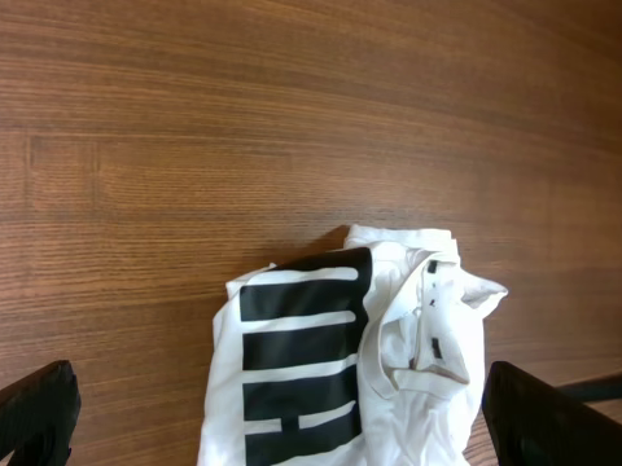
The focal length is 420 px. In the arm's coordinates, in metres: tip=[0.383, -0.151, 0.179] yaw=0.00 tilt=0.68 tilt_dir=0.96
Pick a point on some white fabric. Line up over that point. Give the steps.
White fabric: at (429, 302)
Spot straight below the gripper: (156, 309)
Gap right in the picture ≈ 0.159 m
Gap up in the picture ≈ 0.006 m
Picture right, in the arm's axes = (cos(yaw), sin(yaw)) = (cos(0.00), sin(0.00)) = (1.000, 0.000)
Picture up, in the arm's axes = (-sin(yaw), cos(yaw)) = (0.000, 1.000)
Move = gap right × picture right + gap up × picture up = 0.159 × (1.000, 0.000) + 0.006 × (0.000, 1.000) = (0.159, 0.006) m
New position = tip + move = (0.383, -0.151) + (0.159, 0.006) = (0.542, -0.145) m
Length of the move = √(0.159² + 0.006²) = 0.159 m
Already lined up (within 0.02 m)? 0.159 ≥ 0.02, so no
